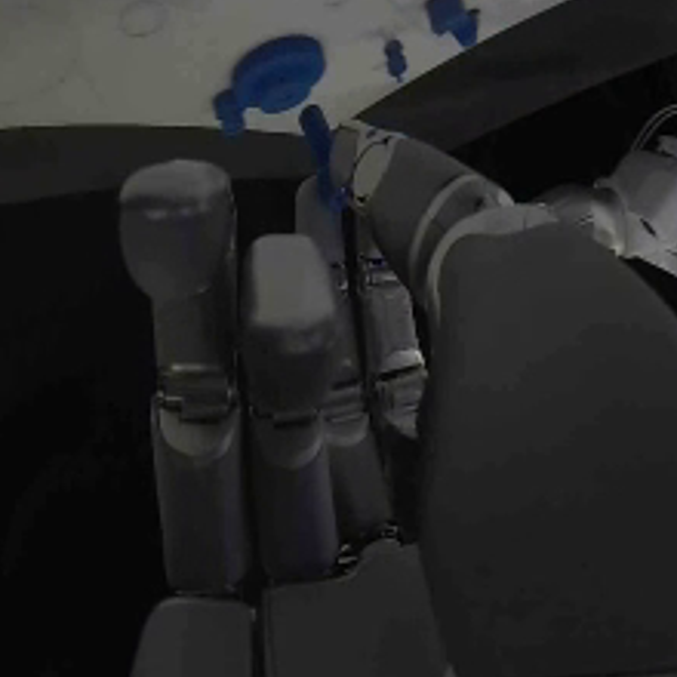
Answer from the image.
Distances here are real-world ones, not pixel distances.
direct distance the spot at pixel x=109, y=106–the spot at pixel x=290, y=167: 28.1 cm.
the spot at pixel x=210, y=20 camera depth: 17.2 cm.
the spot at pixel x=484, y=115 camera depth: 52.3 cm.
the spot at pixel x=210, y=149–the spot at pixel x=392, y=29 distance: 17.1 cm.
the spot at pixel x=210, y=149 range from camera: 33.4 cm.
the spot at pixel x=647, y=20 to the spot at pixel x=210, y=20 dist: 44.6 cm.
